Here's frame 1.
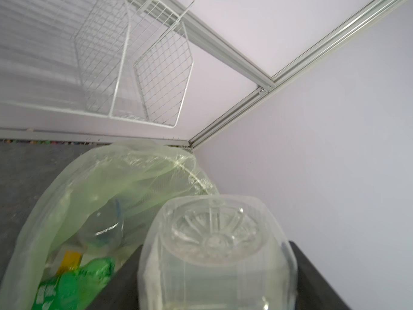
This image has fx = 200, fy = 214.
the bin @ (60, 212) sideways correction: left: 13.4cm
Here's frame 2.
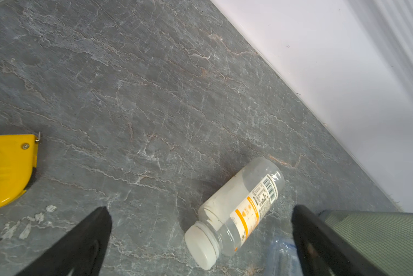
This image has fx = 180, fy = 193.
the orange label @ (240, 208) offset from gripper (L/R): right: 5.2cm
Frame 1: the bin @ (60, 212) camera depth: 18.1cm
